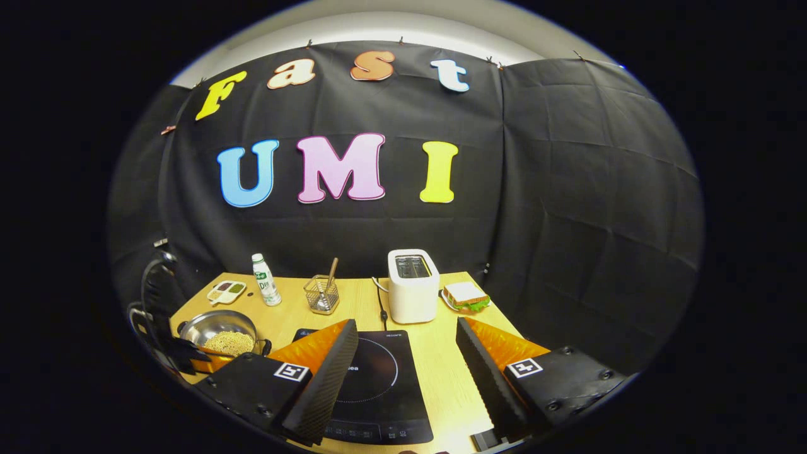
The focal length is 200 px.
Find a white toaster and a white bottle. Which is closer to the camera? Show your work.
White toaster: pixel (413, 289), depth ≈ 47.2 cm
White bottle: pixel (261, 272), depth ≈ 51.9 cm
Comparison: 47.2 < 51.9
Closer: white toaster
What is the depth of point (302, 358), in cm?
7.9
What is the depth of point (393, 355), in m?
0.349
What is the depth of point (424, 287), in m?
0.475
